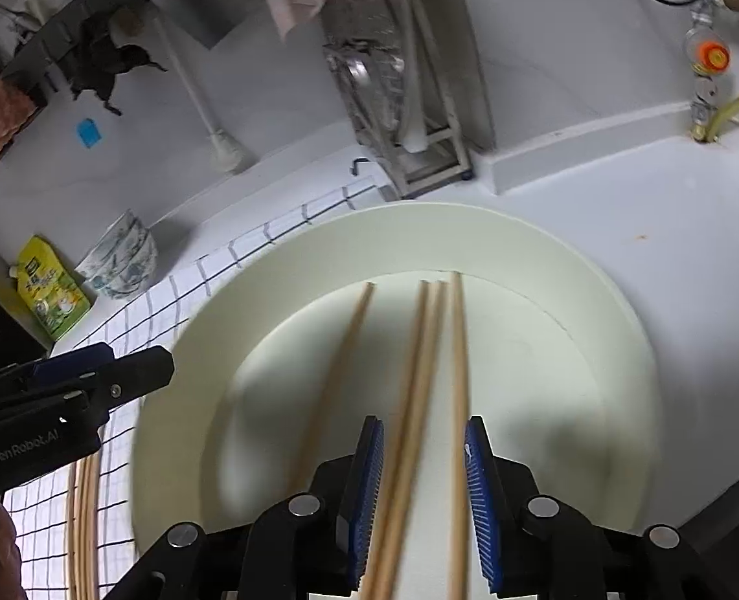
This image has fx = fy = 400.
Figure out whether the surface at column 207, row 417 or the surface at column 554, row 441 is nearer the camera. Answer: The surface at column 554, row 441.
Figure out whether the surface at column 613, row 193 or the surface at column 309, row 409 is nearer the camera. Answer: The surface at column 309, row 409.
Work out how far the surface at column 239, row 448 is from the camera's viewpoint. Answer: 249 millimetres.
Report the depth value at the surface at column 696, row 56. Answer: 246 millimetres.
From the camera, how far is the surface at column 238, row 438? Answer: 254 millimetres.
